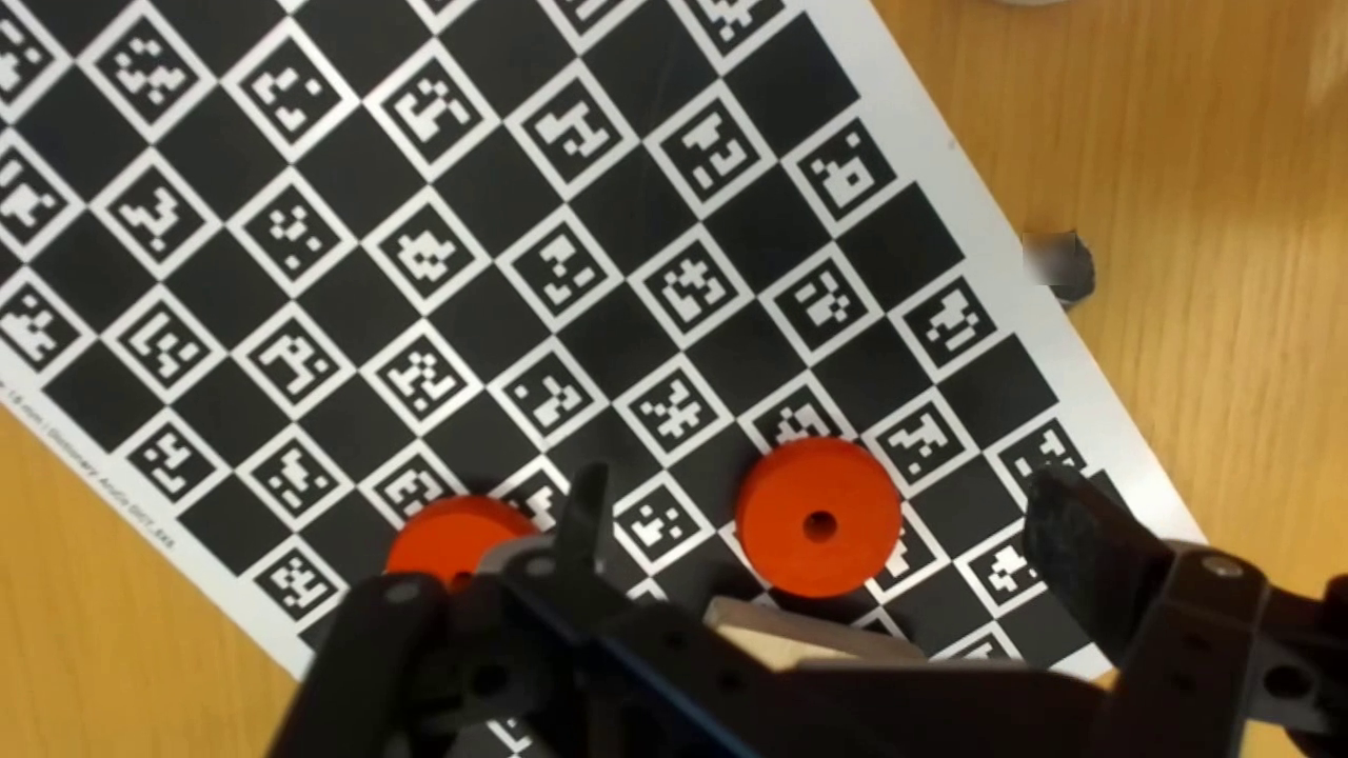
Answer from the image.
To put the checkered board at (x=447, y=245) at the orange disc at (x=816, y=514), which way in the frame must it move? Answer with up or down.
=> Down.
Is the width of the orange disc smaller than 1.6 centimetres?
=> No.
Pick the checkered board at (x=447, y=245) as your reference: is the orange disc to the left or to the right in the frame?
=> Right.
